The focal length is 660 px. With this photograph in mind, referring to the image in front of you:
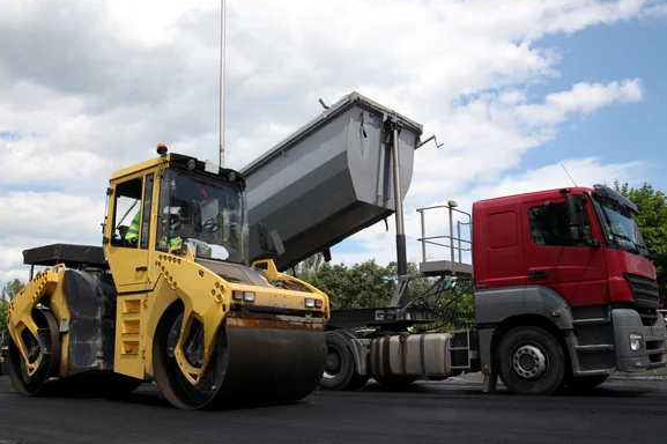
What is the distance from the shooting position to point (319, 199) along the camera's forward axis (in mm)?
9659

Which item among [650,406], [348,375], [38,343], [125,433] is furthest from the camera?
[348,375]

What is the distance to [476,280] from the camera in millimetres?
8884

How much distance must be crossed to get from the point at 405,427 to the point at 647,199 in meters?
27.3

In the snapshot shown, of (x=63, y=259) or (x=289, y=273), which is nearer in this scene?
(x=63, y=259)

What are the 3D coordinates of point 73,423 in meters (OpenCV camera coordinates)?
(-2.33, 1.80, 5.88)

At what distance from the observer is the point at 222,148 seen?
52.4ft

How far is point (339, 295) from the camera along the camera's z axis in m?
32.4

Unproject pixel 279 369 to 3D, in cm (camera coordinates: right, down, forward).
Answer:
(-55, 150, 669)

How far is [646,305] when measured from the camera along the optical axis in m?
8.21

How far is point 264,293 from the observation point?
6623 millimetres

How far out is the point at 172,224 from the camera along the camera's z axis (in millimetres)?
7206

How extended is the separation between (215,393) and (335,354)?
4.06 metres

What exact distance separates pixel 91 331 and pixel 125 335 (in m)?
0.73

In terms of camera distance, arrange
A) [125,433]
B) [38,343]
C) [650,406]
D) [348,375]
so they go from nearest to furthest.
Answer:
[125,433] → [650,406] → [38,343] → [348,375]

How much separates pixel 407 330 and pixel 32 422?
5.98 m

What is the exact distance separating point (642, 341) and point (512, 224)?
2104mm

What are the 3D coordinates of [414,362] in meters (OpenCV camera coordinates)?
(1.18, 2.05, 9.55)

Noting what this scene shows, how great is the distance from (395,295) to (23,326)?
5.32m

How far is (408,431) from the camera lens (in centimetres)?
513

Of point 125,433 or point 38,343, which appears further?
point 38,343

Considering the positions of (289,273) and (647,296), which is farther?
(289,273)

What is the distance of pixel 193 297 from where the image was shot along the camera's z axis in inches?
253
